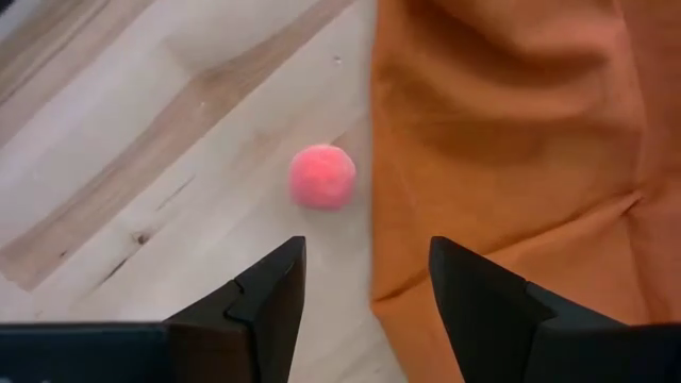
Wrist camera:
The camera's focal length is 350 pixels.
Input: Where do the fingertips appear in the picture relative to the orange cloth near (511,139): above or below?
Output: below
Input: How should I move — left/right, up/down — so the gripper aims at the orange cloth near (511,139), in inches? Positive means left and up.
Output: [-2.7, 1.0]
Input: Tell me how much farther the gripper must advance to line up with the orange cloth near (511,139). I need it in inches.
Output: 2.5
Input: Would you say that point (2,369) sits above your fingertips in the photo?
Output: no
